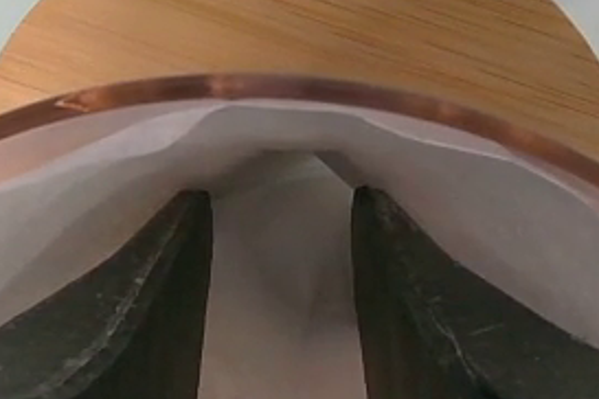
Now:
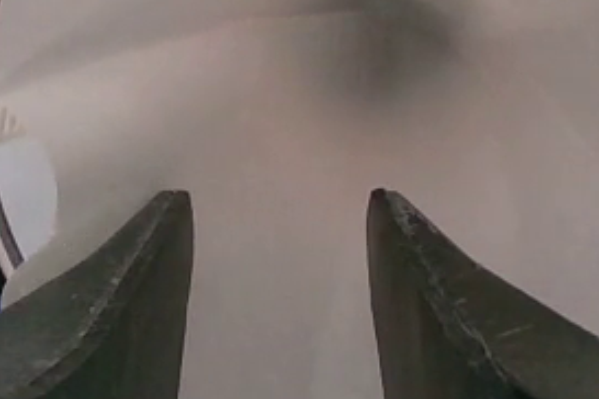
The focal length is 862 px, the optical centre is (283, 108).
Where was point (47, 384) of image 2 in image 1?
on the gripper
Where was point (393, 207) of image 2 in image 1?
on the gripper
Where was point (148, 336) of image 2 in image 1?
on the gripper
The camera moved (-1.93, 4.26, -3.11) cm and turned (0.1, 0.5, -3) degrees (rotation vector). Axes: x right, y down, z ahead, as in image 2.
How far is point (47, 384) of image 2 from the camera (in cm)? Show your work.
In image 1: it moves with the camera, so can't triangulate
Depth: about 6.8 cm
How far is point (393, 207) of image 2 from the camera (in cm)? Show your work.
In image 1: it moves with the camera, so can't triangulate
Depth: about 12.9 cm
